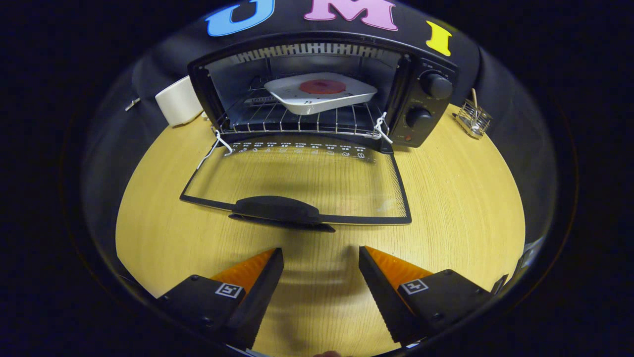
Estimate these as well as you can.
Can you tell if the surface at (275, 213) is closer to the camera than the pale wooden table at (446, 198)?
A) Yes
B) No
A)
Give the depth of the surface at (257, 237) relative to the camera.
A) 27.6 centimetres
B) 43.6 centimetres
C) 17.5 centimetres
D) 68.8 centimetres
C)
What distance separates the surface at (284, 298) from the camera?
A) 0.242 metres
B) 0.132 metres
B)
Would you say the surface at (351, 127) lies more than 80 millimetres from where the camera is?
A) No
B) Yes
B)
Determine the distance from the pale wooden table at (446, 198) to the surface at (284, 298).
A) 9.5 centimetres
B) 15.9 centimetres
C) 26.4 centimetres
C)
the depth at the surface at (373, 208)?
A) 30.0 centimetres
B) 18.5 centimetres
B)
